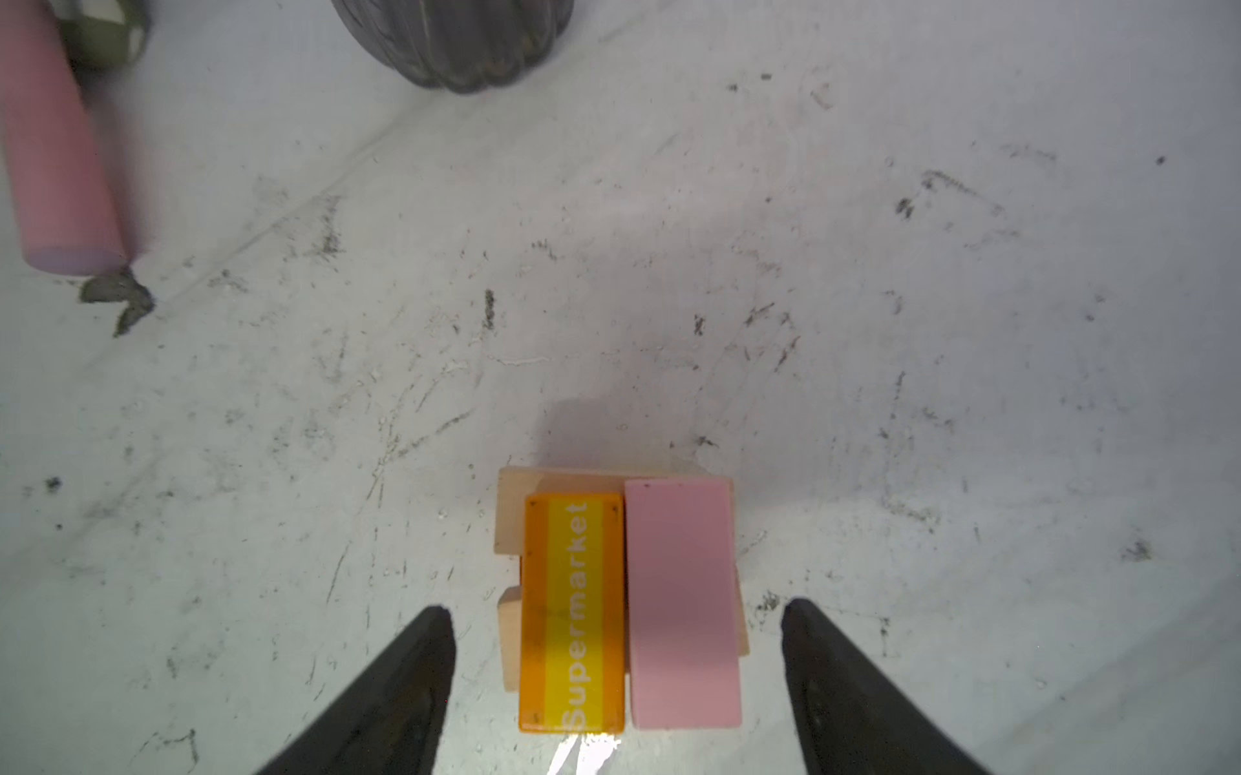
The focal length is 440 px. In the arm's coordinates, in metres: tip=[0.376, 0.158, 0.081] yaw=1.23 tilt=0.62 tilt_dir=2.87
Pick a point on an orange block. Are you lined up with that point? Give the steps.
Orange block: at (571, 615)
Going straight down, the gripper lands at: (613, 581)
Offset right in the image: about -0.012 m
Offset up in the image: about -0.008 m
Image right, in the arm's axes = (cos(yaw), sin(yaw)) = (cos(1.23), sin(1.23)) = (0.334, 0.942)
Image up, in the arm's axes = (-sin(yaw), cos(yaw)) = (-0.942, 0.334)
Move = offset right * image right + offset up * image up = -0.012 * (0.334, 0.942) + (-0.008) * (-0.942, 0.334) = (0.004, -0.014) m
Target = tip + move = (0.376, 0.158) + (0.004, -0.014) = (0.380, 0.144) m
Distance to move = sqrt(0.004^2 + (-0.014)^2) = 0.015 m
Lined up (within 0.02 m)? 0.015 < 0.02, so yes
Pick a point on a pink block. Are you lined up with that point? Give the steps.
Pink block: at (682, 597)
Going straight down, the gripper lands at: (613, 581)
Offset right in the image: about 0.018 m
Offset up in the image: about -0.004 m
Image right, in the arm's axes = (cos(yaw), sin(yaw)) = (cos(1.23), sin(1.23)) = (0.334, 0.942)
Image up, in the arm's axes = (-sin(yaw), cos(yaw)) = (-0.942, 0.334)
Move = offset right * image right + offset up * image up = 0.018 * (0.334, 0.942) + (-0.004) * (-0.942, 0.334) = (0.010, 0.016) m
Target = tip + move = (0.376, 0.158) + (0.010, 0.016) = (0.386, 0.174) m
Distance to move = sqrt(0.010^2 + 0.016^2) = 0.019 m
Lined up (within 0.02 m)? 0.019 < 0.02, so yes
